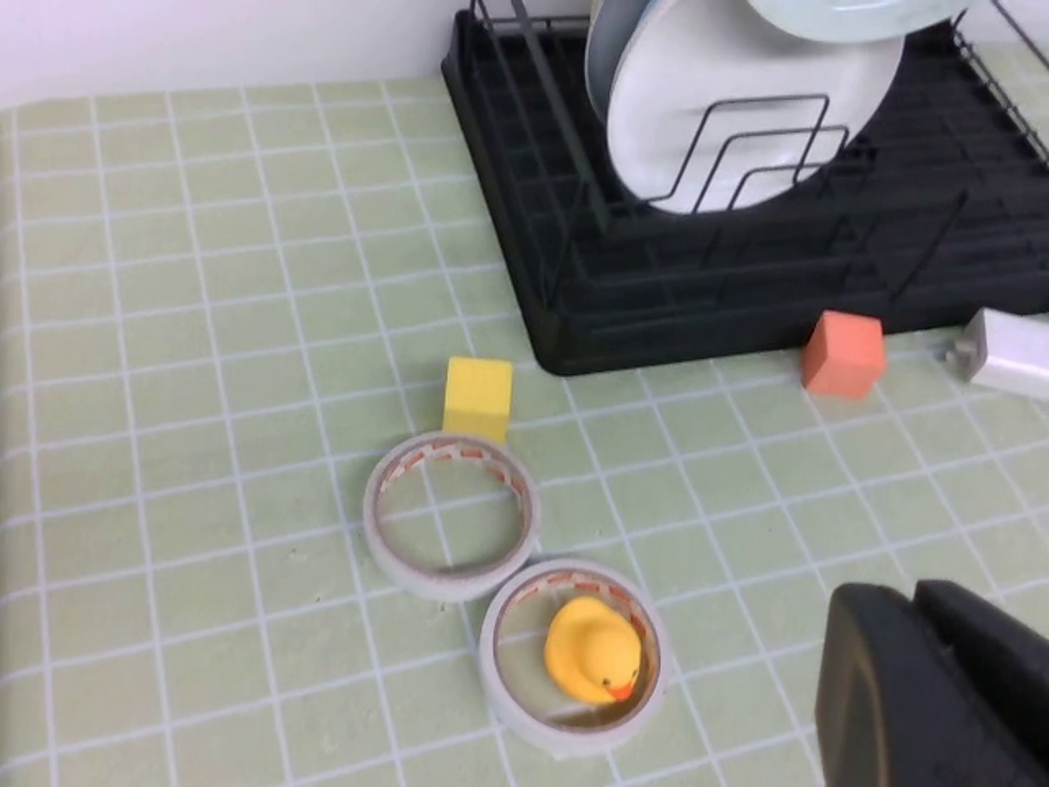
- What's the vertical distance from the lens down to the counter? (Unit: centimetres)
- 47.3 centimetres
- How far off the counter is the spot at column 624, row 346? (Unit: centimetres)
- 2.3 centimetres
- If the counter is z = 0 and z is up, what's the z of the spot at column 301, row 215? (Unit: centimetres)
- 0.0 centimetres
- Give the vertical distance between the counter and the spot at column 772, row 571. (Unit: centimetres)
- 0.0 centimetres
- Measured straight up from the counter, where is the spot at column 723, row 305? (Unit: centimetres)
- 2.9 centimetres
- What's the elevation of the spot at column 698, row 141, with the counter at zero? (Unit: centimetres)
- 7.5 centimetres
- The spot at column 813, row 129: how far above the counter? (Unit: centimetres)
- 8.5 centimetres
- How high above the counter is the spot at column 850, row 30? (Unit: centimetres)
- 14.8 centimetres
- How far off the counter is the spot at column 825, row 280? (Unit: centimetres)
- 2.4 centimetres
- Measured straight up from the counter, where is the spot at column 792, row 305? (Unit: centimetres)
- 3.6 centimetres
